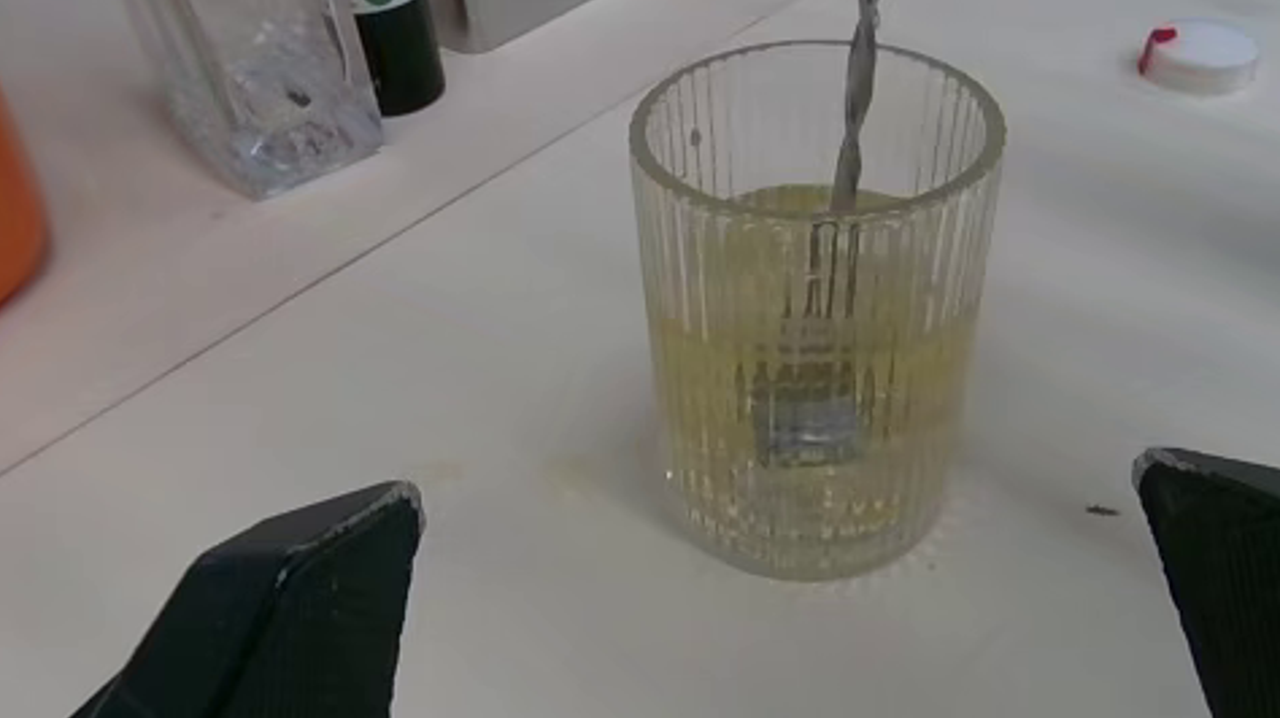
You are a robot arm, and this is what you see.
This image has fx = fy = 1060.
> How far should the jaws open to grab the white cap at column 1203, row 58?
3.9 cm
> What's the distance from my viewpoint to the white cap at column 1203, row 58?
37.5 cm
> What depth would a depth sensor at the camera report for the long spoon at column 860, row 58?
22.3 cm
